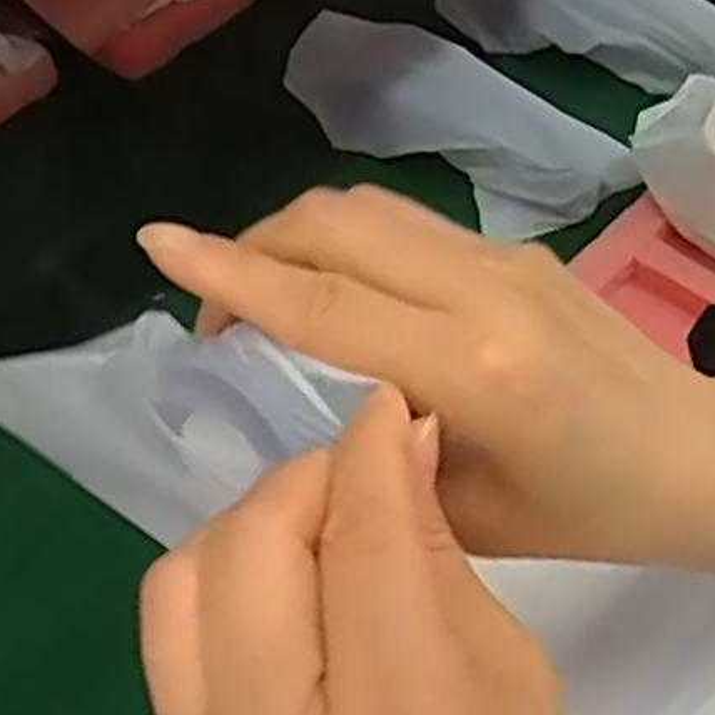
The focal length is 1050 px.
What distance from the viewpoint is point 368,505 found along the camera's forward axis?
7.90 inches

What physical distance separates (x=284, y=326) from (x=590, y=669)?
0.21 metres

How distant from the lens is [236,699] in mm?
189

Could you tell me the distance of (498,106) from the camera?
1.758ft

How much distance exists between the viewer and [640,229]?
1.659ft

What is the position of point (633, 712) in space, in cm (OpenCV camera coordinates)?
(9.8, 12.4, 37.5)

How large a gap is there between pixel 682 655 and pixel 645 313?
174mm

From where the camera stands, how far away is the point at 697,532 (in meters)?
0.26

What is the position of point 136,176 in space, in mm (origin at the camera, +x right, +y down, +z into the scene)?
(-160, -132, 760)

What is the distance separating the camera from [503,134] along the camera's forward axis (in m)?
0.53

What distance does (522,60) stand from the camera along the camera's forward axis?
640 millimetres

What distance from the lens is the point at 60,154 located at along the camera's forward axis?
2.439 feet

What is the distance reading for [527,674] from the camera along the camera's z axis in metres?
0.21

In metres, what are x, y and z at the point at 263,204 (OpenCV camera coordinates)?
(-0.070, -0.115, 0.780)

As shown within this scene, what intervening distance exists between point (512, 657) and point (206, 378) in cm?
8.9

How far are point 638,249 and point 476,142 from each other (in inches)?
4.04

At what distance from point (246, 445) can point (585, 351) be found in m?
0.08
